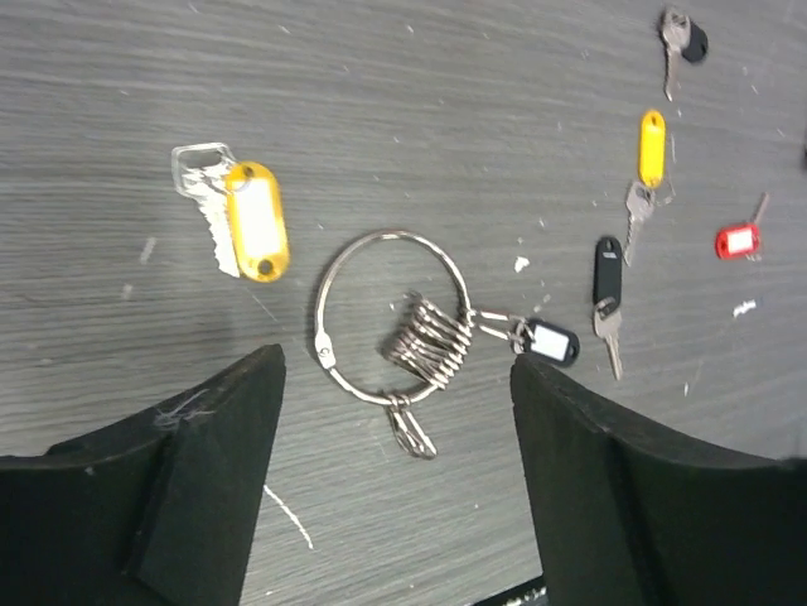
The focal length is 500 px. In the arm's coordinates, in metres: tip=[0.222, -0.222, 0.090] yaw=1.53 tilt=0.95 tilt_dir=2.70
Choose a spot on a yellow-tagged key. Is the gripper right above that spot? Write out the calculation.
Yellow-tagged key: at (254, 222)
Going straight down, the gripper lands at: (314, 336)
Error right in the image ≈ -0.026 m
Error up in the image ≈ 0.048 m
Image right, in the arm's axes = (cos(yaw), sin(yaw)) = (cos(1.53), sin(1.53)) = (0.041, 0.999)
Image up, in the arm's axes = (-sin(yaw), cos(yaw)) = (-0.999, 0.041)
Move = error right * image right + error up * image up = -0.026 * (0.041, 0.999) + 0.048 * (-0.999, 0.041) = (-0.049, -0.024) m
Target = tip + move = (0.222, -0.222) + (-0.049, -0.024) = (0.173, -0.246) m
Distance to move = sqrt((-0.049)^2 + (-0.024)^2) = 0.055 m
Lined up (within 0.02 m)? 0.055 >= 0.02, so no
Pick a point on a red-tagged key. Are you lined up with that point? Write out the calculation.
Red-tagged key: at (735, 240)
Going straight down, the gripper lands at: (314, 336)
Error right in the image ≈ 0.325 m
Error up in the image ≈ 0.060 m
Image right, in the arm's axes = (cos(yaw), sin(yaw)) = (cos(1.53), sin(1.53)) = (0.041, 0.999)
Image up, in the arm's axes = (-sin(yaw), cos(yaw)) = (-0.999, 0.041)
Move = error right * image right + error up * image up = 0.325 * (0.041, 0.999) + 0.060 * (-0.999, 0.041) = (-0.047, 0.327) m
Target = tip + move = (0.222, -0.222) + (-0.047, 0.327) = (0.175, 0.105) m
Distance to move = sqrt((-0.047)^2 + 0.327^2) = 0.330 m
Lined up (within 0.02 m)? 0.330 >= 0.02, so no
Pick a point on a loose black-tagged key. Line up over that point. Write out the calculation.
Loose black-tagged key: at (607, 270)
Going straight down, the gripper lands at: (314, 336)
Error right in the image ≈ 0.185 m
Error up in the image ≈ 0.034 m
Image right, in the arm's axes = (cos(yaw), sin(yaw)) = (cos(1.53), sin(1.53)) = (0.041, 0.999)
Image up, in the arm's axes = (-sin(yaw), cos(yaw)) = (-0.999, 0.041)
Move = error right * image right + error up * image up = 0.185 * (0.041, 0.999) + 0.034 * (-0.999, 0.041) = (-0.026, 0.186) m
Target = tip + move = (0.222, -0.222) + (-0.026, 0.186) = (0.196, -0.036) m
Distance to move = sqrt((-0.026)^2 + 0.186^2) = 0.188 m
Lined up before the move (within 0.02 m)? 0.188 >= 0.02, so no
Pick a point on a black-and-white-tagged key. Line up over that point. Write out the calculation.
Black-and-white-tagged key: at (550, 341)
Going straight down, the gripper lands at: (314, 336)
Error right in the image ≈ 0.141 m
Error up in the image ≈ -0.008 m
Image right, in the arm's axes = (cos(yaw), sin(yaw)) = (cos(1.53), sin(1.53)) = (0.041, 0.999)
Image up, in the arm's axes = (-sin(yaw), cos(yaw)) = (-0.999, 0.041)
Move = error right * image right + error up * image up = 0.141 * (0.041, 0.999) + (-0.008) * (-0.999, 0.041) = (0.014, 0.141) m
Target = tip + move = (0.222, -0.222) + (0.014, 0.141) = (0.236, -0.081) m
Distance to move = sqrt(0.014^2 + 0.141^2) = 0.142 m
Lined up before the move (within 0.02 m)? 0.142 >= 0.02, so no
